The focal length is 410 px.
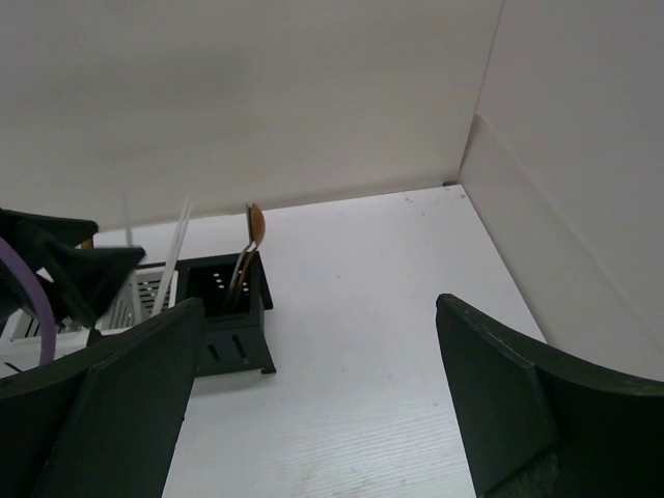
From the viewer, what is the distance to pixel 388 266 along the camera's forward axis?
65.1 cm

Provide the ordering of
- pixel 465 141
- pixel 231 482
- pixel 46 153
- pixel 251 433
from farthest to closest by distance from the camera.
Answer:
1. pixel 465 141
2. pixel 46 153
3. pixel 251 433
4. pixel 231 482

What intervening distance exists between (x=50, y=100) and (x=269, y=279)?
38.0 cm

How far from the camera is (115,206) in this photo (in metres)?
0.688

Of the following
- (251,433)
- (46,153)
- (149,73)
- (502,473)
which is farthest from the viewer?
(46,153)

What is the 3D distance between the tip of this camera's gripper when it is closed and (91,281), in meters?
0.255

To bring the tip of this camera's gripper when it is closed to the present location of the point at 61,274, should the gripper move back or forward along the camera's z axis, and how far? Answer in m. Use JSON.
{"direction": "forward", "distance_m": 0.137}

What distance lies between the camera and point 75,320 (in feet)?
1.079

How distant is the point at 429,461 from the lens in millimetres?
470

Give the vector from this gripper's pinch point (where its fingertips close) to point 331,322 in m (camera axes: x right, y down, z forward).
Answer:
(0.002, 0.081, 0.440)

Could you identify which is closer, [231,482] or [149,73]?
[231,482]

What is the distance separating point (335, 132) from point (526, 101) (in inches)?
10.95

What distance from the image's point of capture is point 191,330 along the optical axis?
0.135 metres

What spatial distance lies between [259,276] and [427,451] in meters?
0.285

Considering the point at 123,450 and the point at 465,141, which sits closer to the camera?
the point at 123,450

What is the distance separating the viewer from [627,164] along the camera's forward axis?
398 millimetres

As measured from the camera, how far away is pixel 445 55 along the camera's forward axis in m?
0.588

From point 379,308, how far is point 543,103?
13.58 inches

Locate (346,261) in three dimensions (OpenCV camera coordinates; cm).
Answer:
(1.9, 1.6, 65.8)

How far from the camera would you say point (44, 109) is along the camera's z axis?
1.774 feet

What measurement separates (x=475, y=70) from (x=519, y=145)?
14.0 centimetres

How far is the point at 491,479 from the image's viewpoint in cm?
9.8

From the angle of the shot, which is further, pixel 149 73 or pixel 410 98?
pixel 410 98

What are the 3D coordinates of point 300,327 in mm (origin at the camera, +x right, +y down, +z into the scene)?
(-48, 107, 585)

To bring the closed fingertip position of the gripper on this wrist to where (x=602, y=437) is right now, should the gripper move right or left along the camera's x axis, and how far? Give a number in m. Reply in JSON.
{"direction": "right", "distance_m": 0.043}

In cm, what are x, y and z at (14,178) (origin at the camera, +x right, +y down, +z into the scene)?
(-48.2, -11.0, 61.1)

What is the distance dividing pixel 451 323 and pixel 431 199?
64.2 centimetres
